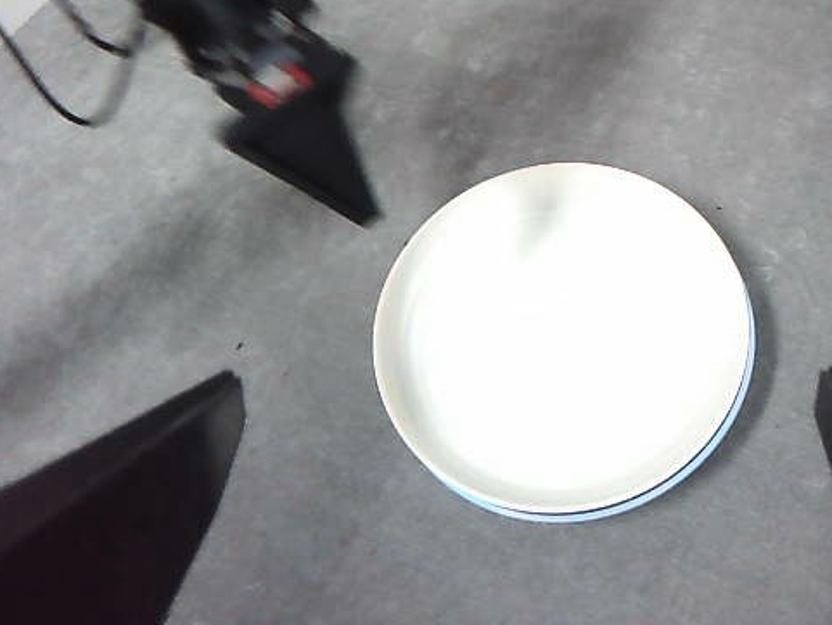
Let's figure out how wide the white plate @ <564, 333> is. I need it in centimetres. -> About 20.8 centimetres.
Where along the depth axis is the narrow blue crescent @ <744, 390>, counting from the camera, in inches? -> About 15.2 inches.
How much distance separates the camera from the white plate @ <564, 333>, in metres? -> About 0.444 metres.
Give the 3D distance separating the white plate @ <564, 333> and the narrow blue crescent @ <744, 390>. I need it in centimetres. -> About 10.5 centimetres.
